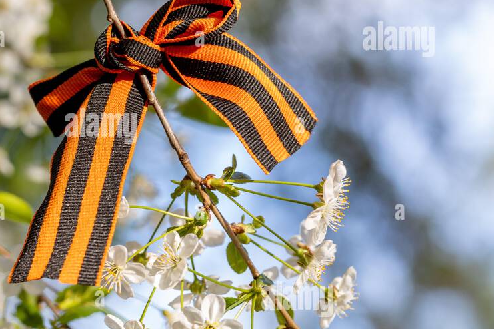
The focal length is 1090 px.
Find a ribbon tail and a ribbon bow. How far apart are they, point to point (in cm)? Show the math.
Ribbon tail: pixel (84, 185), depth ≈ 35.8 cm
Ribbon bow: pixel (121, 113), depth ≈ 35.9 cm
Gap across the image ≈ 2.7 cm
Depth gap = 35.9 − 35.8 = 0.1 cm
Distance = √(gap across the image² + depth gap²) = √(2.7² + 0.1²) = 2.7 cm
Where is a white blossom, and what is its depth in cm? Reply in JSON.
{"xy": [211, 328], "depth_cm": 35.4}
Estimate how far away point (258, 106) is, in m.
0.36
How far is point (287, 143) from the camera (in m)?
0.36
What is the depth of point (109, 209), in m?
0.35
